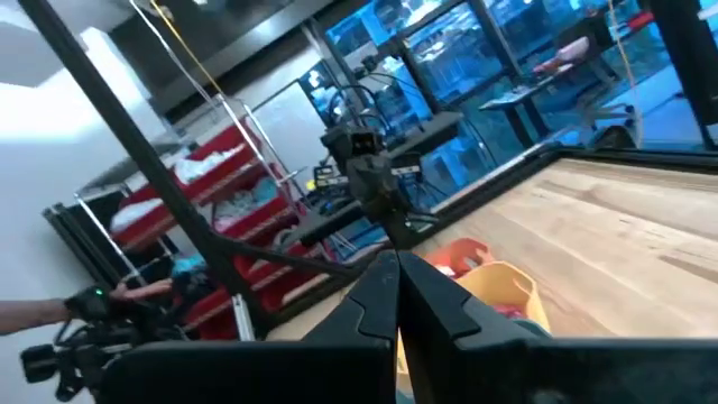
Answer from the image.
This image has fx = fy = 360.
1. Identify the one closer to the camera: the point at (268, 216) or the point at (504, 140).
the point at (268, 216)
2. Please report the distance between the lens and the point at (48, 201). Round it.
about 2.1 m
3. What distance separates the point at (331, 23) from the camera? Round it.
about 3.1 m
